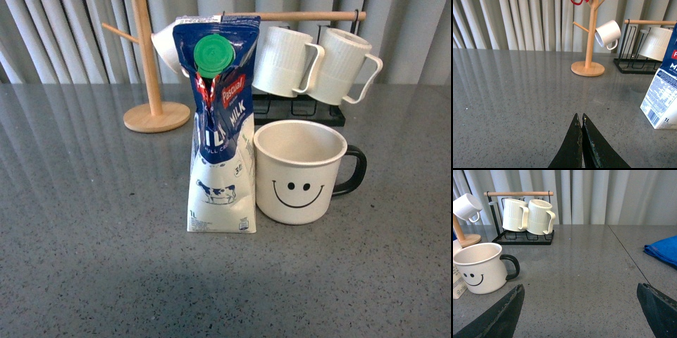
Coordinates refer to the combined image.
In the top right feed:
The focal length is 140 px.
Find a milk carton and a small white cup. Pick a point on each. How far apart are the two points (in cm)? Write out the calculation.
Milk carton: pixel (662, 98), depth ~ 27.5 cm
Small white cup: pixel (608, 33), depth ~ 45.2 cm
Offset in the image plane ~ 20.1 cm
Depth offset = 45.2 - 27.5 = 17.7 cm
Straight-line distance = sqrt(offset in the image plane**2 + depth offset**2) = sqrt(20.1**2 + 17.7**2) = 26.8 cm
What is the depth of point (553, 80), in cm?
46.3
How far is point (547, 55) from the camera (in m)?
0.680
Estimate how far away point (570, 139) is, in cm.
7.2
